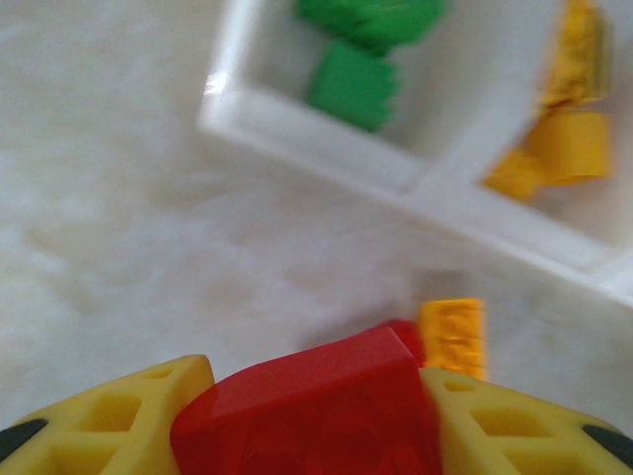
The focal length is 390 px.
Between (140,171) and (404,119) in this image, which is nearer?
(140,171)

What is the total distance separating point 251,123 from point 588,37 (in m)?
0.217

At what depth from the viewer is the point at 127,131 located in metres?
0.202

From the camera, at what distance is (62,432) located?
0.199ft

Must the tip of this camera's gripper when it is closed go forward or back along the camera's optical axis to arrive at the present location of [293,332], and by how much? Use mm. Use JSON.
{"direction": "forward", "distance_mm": 121}

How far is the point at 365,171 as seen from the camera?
0.191 m

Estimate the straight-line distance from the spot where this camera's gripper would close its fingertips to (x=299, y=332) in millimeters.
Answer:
123

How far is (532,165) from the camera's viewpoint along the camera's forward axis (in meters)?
0.229

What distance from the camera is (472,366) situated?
0.712 ft

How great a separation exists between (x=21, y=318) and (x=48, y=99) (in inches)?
4.28

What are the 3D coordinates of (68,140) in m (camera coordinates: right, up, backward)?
(-0.122, 0.051, -0.195)

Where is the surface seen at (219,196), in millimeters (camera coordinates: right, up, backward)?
(-49, 24, -211)

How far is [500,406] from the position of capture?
2.75 inches

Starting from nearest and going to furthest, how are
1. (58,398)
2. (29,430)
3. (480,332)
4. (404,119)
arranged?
(29,430), (58,398), (480,332), (404,119)

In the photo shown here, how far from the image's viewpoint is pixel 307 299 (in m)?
0.218

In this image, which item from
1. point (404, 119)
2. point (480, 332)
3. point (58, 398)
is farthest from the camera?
point (404, 119)

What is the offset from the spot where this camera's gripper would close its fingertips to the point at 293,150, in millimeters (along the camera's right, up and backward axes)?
(-9, 77, -93)

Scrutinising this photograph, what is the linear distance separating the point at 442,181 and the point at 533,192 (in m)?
0.089

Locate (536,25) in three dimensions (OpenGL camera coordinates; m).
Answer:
(0.101, 0.096, -0.171)

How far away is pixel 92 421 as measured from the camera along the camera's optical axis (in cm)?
6.5

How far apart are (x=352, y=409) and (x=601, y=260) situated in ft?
0.694

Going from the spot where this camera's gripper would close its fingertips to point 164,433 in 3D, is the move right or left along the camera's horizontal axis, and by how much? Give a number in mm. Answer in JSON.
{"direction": "left", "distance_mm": 24}

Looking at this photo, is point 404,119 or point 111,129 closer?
point 111,129

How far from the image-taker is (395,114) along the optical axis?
0.236 meters

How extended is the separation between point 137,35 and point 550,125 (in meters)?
0.243

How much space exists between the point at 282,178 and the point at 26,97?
0.134 meters

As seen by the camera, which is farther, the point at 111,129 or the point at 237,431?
the point at 111,129
